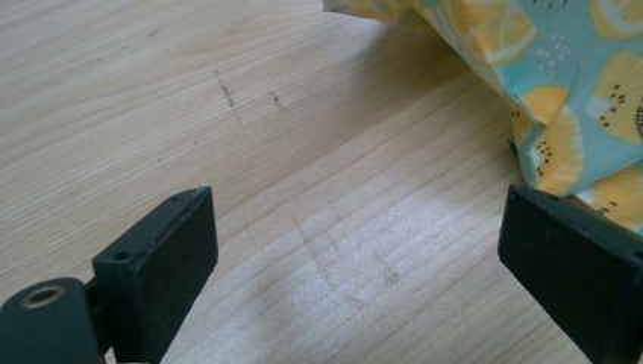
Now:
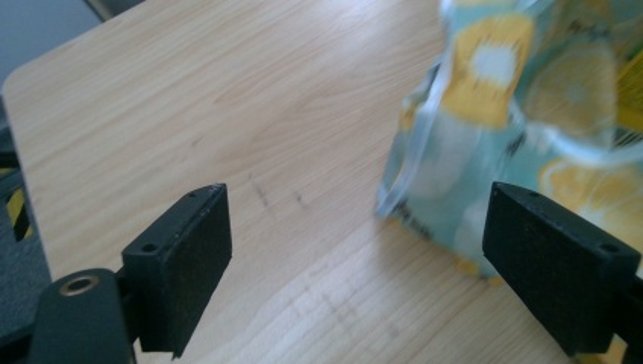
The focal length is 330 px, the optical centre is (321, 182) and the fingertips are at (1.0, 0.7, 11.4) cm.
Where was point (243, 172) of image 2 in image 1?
[208, 67]
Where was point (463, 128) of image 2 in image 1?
out of view
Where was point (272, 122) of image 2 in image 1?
[254, 14]
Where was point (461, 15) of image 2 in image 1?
out of view
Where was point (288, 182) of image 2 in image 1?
[265, 80]
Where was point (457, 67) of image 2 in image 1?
out of view
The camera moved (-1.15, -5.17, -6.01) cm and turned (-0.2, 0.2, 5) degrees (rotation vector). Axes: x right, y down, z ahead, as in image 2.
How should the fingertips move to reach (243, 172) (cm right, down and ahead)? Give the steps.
Match in image 1: (208, 67)
Lens distortion: small
With the camera's turn undone = (208, 67) rotated by (0.2, -0.2, -5) degrees = (197, 76)
Disparity in y = 76 - 172 = -96 px
Pixels from centre = 76 - 182 = -106 px
Depth = (focal length × move down - pixels from centre × move ahead) / disparity = (330 × (-5.17) - (-106) × (-6.01)) / (-96) = (-1706.1 - 637.06) / (-96) = -2343.16 / (-96) = 24.4 cm
Right of the camera = (x - centre x) × depth / focal length = (243 - 321) × 24.4 / 330 = -5.8 cm
Down from the camera = (y - centre y) × depth / focal length = (172 - 182) × 24.4 / 330 = -0.7 cm
Offset = (right, down, depth) - fingertips = (-5.8, -0.7, 24.4) - (1.0, 0.7, 11.4) = (-6.8, -1.4, 13.0) cm
Would the fingertips close on that exact spot? no
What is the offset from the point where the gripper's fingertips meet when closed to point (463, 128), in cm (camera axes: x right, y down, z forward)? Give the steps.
Match in image 1: out of view, so can't triangulate
Estimated depth ≈ 14.7 cm
Right of the camera = (x - centre x) × depth / focal length = (463 - 321) × 14.7 / 330 = 6.3 cm
Down from the camera = (y - centre y) × depth / focal length = (128 - 182) × 14.7 / 330 = -2.4 cm
Offset = (right, down, depth) - fingertips = (6.3, -2.4, 14.7) - (1.0, 0.7, 11.4) = (5.3, -3.1, 3.3) cm
Would the fingertips close on that exact spot? no
